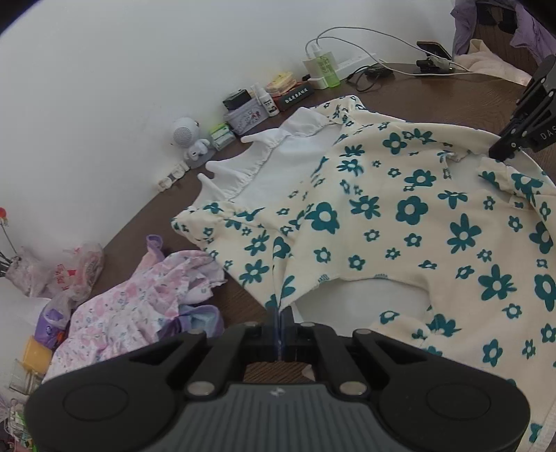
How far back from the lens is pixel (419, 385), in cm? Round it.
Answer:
roughly 6 cm
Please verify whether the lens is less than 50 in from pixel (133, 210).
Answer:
yep
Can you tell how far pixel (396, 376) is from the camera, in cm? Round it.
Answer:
roughly 6 cm
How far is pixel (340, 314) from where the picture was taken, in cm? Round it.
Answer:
roughly 19 cm
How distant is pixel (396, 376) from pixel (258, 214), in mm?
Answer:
roughly 254 mm
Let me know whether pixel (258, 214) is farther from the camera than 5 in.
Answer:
yep
